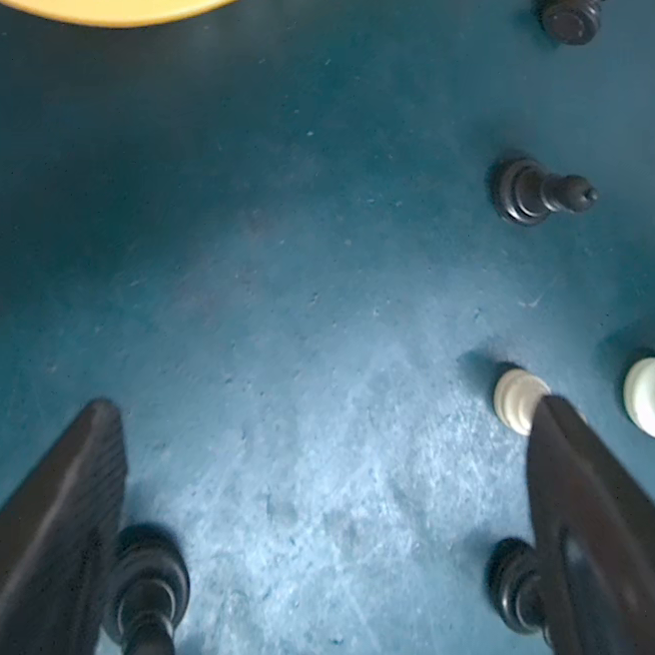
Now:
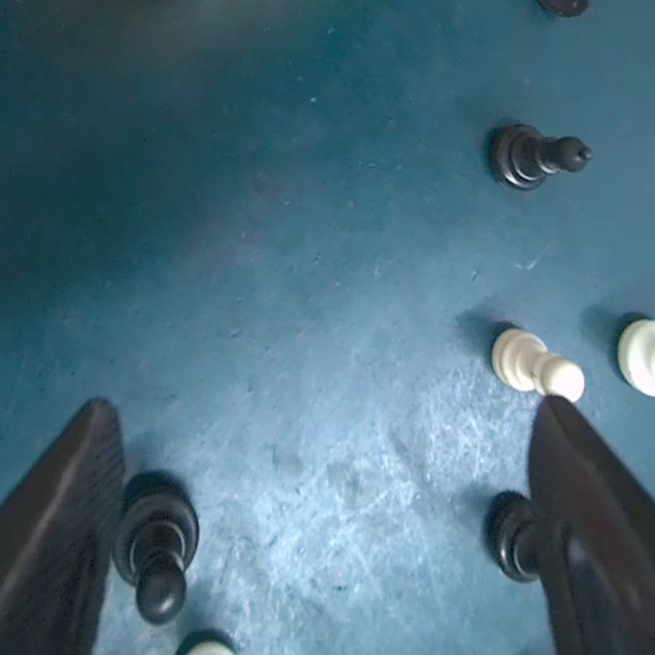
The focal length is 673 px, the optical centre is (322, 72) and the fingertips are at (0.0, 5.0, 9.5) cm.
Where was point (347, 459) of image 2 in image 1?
[344, 508]
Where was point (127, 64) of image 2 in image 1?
[116, 99]
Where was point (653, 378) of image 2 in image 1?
out of view
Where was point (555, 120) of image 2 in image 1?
[560, 152]
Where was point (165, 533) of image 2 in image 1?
[154, 594]
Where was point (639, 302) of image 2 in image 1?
[646, 338]
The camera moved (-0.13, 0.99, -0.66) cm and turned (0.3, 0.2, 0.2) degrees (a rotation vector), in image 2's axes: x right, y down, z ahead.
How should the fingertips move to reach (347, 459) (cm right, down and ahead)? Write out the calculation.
In image 1: (344, 508)
Lens distortion: small
With the camera's turn undone = (344, 508) rotated by (-0.3, -0.2, -0.2) degrees = (343, 513)
Shift in y = 513 - 459 = 54 px
Pixels from centre = 513 - 72 = 441 px
Depth = (focal length * move down - pixels from centre * move ahead) / shift = (673 * 0.99 - 441 * (-0.66)) / 54 = (666.27 - (-291.06)) / 54 = 957.33 / 54 = 17.7 cm
Right of the camera ~ 0.7 cm
Down from the camera ~ 9.6 cm
Offset = (right, down, depth) - fingertips = (0.7, 9.6, 17.7) - (0.0, 5.0, 9.5) = (0.7, 4.6, 8.2) cm
Between the fingers? no
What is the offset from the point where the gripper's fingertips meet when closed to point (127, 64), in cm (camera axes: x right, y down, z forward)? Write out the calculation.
In image 1: (116, 99)
Lens distortion: small
With the camera's turn undone = (116, 99) rotated by (-0.3, -0.2, -0.2) degrees = (113, 103)
Shift in y = 103 - 64 = 39 px
Pixels from centre = 103 - 72 = 31 px
Depth = (focal length * move down - pixels from centre * move ahead) / shift = (673 * 0.99 - 31 * (-0.66)) / 39 = (666.27 - (-20.46)) / 39 = 686.73 / 39 = 17.6 cm
Right of the camera = (x - centre x) * depth / focal length = (127 - 322) * 17.6 / 673 = -5.1 cm
Down from the camera = (y - centre y) * depth / focal length = (64 - 72) * 17.6 / 673 = -0.2 cm
Offset = (right, down, depth) - fingertips = (-5.1, -0.2, 17.6) - (0.0, 5.0, 9.5) = (-5.1, -5.2, 8.1) cm
Between the fingers? no
